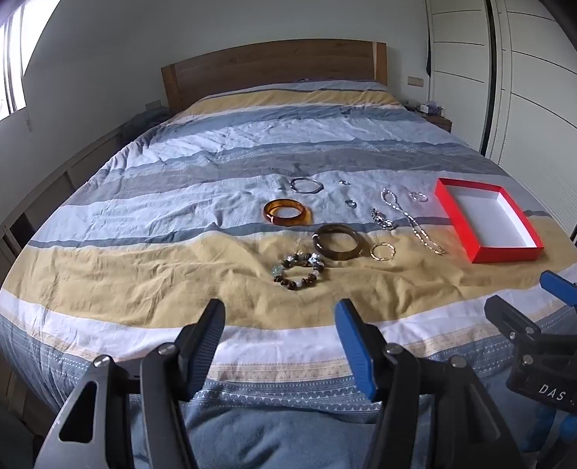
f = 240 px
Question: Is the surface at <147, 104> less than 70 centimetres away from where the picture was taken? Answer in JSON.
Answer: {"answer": false}

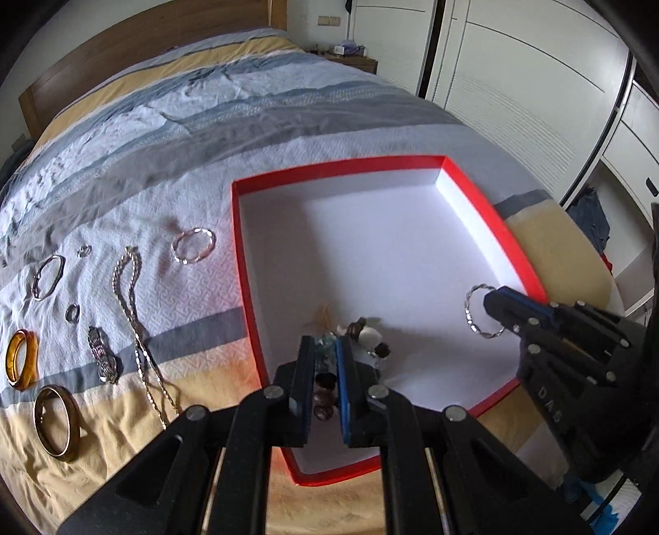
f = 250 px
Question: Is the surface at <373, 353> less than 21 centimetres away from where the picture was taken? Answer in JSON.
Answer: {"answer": true}

